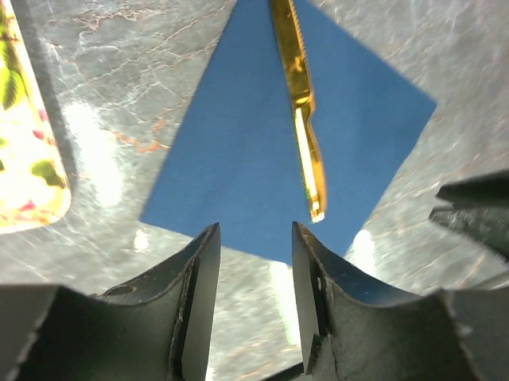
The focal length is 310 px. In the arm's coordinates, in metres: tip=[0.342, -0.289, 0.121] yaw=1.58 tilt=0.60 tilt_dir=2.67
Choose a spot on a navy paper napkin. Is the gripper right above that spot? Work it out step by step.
Navy paper napkin: pixel (231, 172)
Spot straight below the gripper: (216, 169)
Offset right in the picture ≈ 0.011 m
Offset up in the picture ≈ -0.004 m
Picture right, in the arm's axes = (cos(yaw), sin(yaw)) = (cos(1.58), sin(1.58)) = (-0.009, 1.000)
Picture up, in the arm's axes = (-sin(yaw), cos(yaw)) = (-1.000, -0.009)
Move = offset right · picture right + offset up · picture up = 0.011 · (-0.009, 1.000) + (-0.004) · (-1.000, -0.009) = (0.004, 0.011) m
Goal = tip + move = (0.342, -0.289) + (0.004, 0.011) = (0.346, -0.278) m
Distance to move = √(0.004² + 0.011²) = 0.012 m
Lined up (within 0.02 m)? 0.012 < 0.02, so yes
